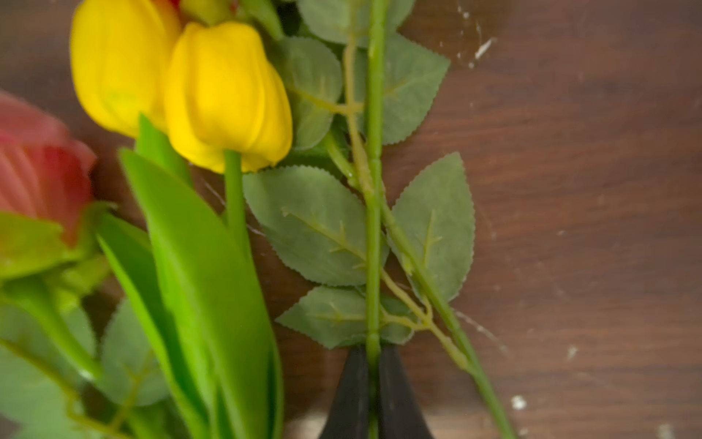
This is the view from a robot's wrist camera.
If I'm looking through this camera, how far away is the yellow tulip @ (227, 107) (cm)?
7
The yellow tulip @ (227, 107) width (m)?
0.03
